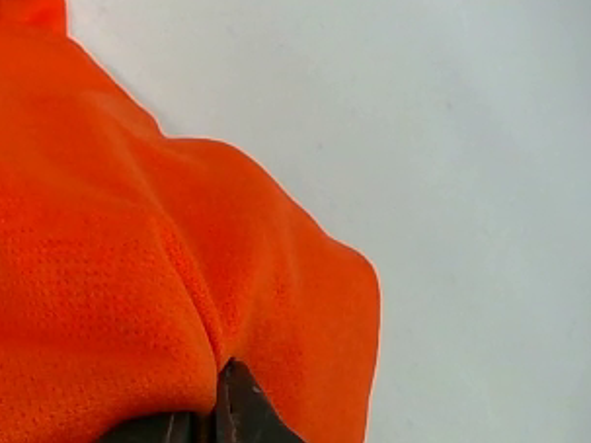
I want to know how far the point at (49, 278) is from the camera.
Roughly 12.4 cm from the viewpoint.

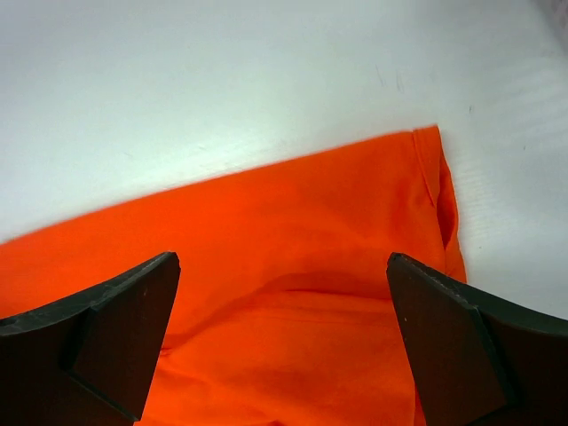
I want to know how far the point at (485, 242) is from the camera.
Roughly 22.1 cm from the viewpoint.

